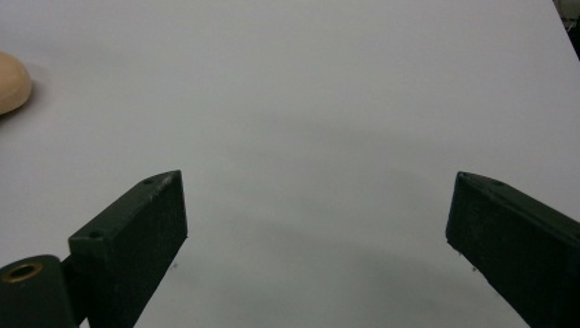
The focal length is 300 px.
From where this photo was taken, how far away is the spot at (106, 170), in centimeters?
14.9
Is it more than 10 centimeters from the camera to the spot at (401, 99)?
yes
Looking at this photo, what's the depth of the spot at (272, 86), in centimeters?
18.4
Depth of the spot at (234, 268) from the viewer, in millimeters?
120
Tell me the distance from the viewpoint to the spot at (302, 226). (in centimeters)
13.0
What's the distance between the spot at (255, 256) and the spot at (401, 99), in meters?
0.124
